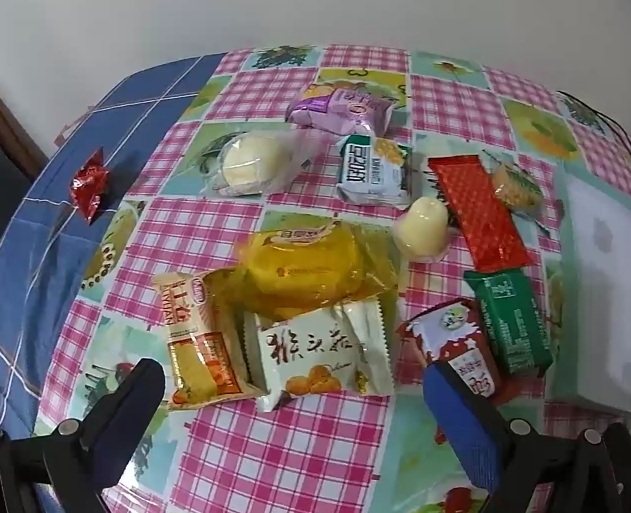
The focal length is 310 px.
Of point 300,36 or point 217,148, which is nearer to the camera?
point 217,148

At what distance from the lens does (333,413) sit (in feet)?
0.558

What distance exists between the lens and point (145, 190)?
0.942ft

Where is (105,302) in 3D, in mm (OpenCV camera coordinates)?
(-186, 39, 224)

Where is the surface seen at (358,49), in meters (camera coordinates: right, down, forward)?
(0.071, -0.315, 0.387)

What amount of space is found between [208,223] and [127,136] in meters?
0.247

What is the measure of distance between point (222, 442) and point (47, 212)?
0.386 m

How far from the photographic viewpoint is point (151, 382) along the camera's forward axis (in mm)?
84

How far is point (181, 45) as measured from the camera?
45.7 centimetres

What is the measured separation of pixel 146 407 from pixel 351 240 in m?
0.140

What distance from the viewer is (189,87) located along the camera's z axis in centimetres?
39.9

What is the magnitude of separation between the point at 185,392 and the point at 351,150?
0.218 m

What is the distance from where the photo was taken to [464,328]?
0.550 feet

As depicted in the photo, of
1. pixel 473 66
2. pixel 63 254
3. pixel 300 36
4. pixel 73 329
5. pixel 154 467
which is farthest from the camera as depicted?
pixel 300 36

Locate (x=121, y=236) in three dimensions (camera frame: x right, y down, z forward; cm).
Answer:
(-19.1, -2.2, 26.0)

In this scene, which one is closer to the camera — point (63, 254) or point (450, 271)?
point (450, 271)

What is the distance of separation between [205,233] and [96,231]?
0.143 meters

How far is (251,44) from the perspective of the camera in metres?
0.438

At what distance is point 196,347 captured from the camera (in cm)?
16.6

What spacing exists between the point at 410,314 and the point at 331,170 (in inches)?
5.76

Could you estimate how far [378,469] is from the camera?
14.8 cm

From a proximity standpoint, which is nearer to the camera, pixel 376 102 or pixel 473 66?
pixel 376 102

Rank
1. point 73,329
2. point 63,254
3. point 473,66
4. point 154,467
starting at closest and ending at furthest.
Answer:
point 154,467, point 73,329, point 63,254, point 473,66
